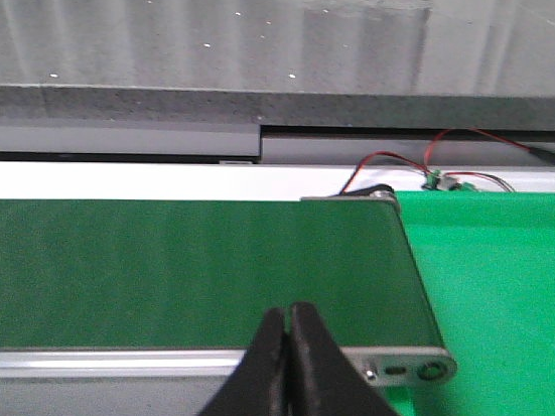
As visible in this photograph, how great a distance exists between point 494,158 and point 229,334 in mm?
436

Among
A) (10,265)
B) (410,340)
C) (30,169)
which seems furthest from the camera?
(30,169)

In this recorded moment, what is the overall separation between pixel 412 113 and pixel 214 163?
0.23 metres

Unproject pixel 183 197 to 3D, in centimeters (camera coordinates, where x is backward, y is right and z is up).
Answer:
(-51.8, -9.7, 1.0)

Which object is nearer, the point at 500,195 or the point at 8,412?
the point at 8,412

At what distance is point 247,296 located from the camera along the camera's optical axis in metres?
0.30

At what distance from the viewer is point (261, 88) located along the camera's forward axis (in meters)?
0.53

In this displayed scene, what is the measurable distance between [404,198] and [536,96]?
195mm

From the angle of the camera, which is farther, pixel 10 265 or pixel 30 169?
pixel 30 169

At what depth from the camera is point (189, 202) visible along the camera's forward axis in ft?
1.26

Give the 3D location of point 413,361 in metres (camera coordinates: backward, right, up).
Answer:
(-0.264, 0.072, -0.082)

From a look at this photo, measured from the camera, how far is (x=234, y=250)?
0.34 metres

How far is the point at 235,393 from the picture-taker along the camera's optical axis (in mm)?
77

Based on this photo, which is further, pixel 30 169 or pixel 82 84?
pixel 30 169

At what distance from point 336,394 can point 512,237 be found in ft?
1.45

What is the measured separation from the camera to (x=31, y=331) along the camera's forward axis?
276mm

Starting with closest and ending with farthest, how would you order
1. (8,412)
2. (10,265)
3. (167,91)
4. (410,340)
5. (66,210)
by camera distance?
(410,340), (8,412), (10,265), (66,210), (167,91)

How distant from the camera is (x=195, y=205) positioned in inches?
14.96

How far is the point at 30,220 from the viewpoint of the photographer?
36.2 cm

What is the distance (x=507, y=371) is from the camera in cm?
33.6

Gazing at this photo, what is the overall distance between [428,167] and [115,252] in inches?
15.04

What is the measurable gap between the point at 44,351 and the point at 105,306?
1.53 inches

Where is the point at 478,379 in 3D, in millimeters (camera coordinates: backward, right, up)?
(-330, 134, -114)
